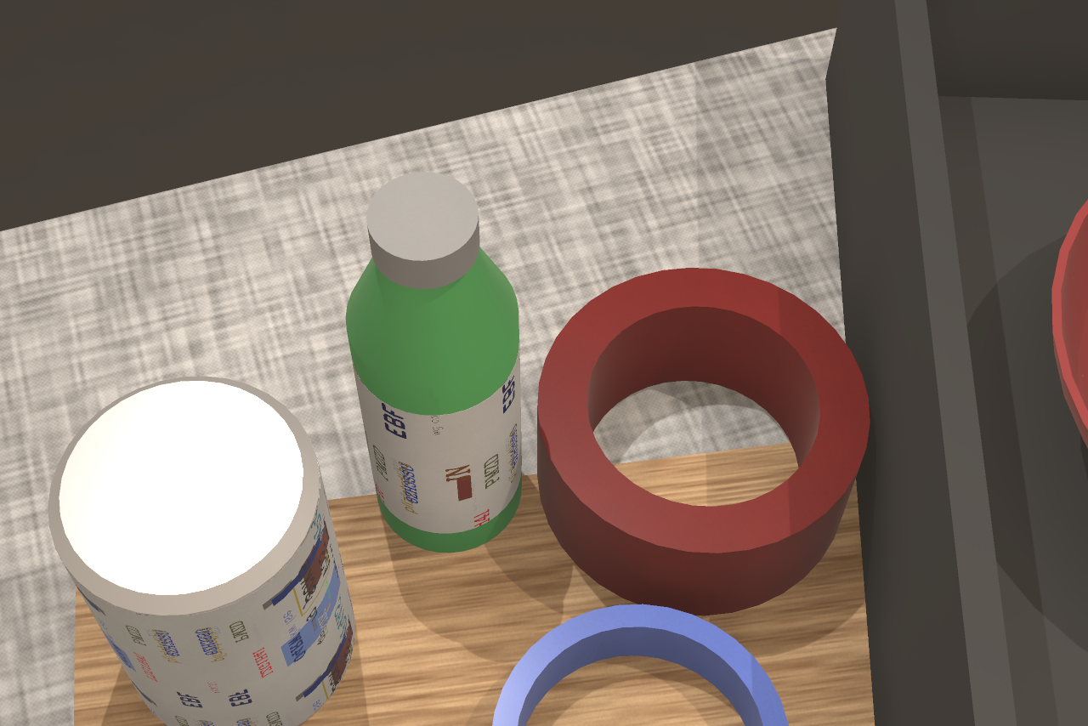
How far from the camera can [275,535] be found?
16.91 inches

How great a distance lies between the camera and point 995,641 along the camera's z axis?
40.3cm

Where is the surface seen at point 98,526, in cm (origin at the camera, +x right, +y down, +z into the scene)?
(-12.0, 4.4, 43.1)

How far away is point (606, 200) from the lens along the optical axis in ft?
2.076

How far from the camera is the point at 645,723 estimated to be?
0.516 metres

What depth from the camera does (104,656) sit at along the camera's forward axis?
528 millimetres

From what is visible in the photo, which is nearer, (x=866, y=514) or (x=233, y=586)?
(x=233, y=586)

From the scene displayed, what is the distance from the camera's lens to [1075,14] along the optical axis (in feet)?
2.015

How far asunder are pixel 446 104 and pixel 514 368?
1234 mm

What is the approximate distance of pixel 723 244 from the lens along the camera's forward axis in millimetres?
621

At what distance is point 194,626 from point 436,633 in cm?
12.0

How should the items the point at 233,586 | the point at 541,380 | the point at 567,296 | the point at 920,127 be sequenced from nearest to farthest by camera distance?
the point at 233,586 < the point at 920,127 < the point at 541,380 < the point at 567,296

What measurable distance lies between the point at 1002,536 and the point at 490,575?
0.175 metres

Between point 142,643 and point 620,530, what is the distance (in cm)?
14.8

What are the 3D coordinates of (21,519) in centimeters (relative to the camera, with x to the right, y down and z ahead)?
(-18.1, 5.4, 55.7)

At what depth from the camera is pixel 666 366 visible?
0.576 meters

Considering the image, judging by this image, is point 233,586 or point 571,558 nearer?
point 233,586

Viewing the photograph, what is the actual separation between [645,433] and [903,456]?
0.382 ft

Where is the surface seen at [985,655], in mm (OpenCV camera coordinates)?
(110, 73, 401)

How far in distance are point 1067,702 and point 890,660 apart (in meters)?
0.068

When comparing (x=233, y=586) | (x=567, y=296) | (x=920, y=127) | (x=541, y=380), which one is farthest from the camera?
(x=567, y=296)

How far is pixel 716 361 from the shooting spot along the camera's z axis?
0.572 meters

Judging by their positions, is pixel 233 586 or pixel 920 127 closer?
pixel 233 586
